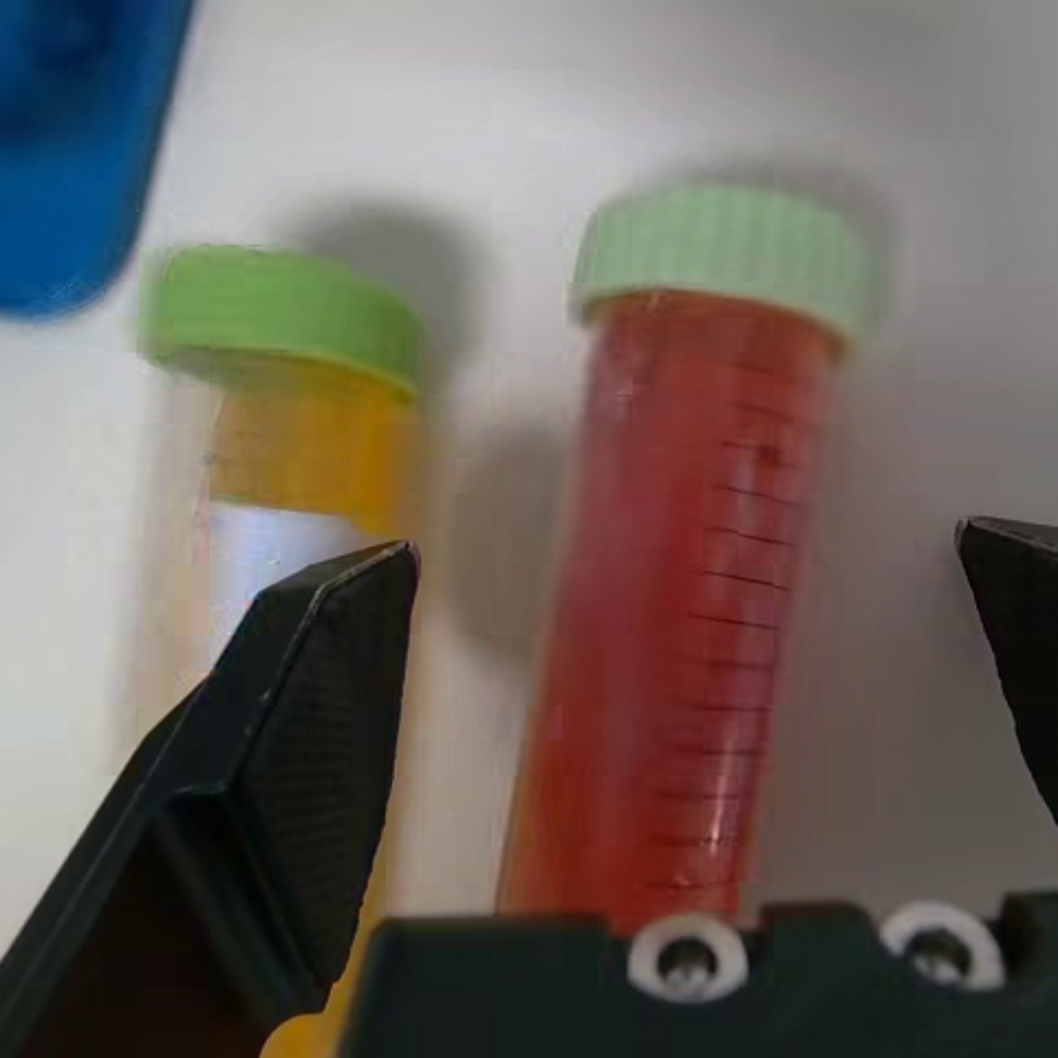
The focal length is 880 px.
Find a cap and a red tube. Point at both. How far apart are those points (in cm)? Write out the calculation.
Cap: at (752, 243), depth ≈ 8.6 cm
Red tube: at (704, 417), depth ≈ 8.7 cm
Difference across the image ≈ 1.8 cm
Depth difference = 8.7 - 8.6 = 0.1 cm
Total distance = √(difference across the image² + depth difference²) = √(1.8² + 0.1²) = 1.8 cm
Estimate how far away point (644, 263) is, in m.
0.088
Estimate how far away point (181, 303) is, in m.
0.095
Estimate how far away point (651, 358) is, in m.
0.088
